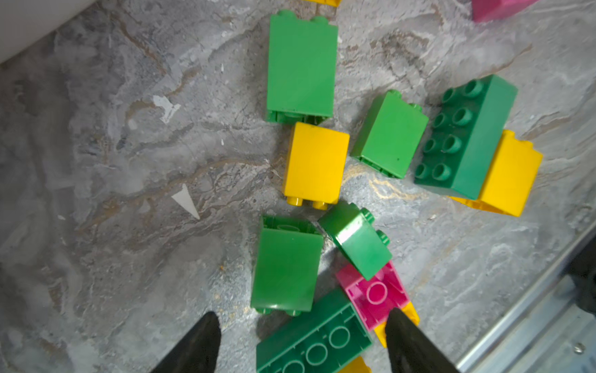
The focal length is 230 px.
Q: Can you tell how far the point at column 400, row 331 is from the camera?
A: Approximately 0.08 meters.
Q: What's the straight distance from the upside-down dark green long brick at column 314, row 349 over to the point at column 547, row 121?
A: My estimate is 0.23 meters.
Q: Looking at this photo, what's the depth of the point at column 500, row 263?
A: It's 0.18 meters away.
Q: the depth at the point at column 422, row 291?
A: It's roughly 0.17 meters from the lens.
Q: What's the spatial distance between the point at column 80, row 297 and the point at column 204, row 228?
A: Roughly 0.07 meters in a straight line.
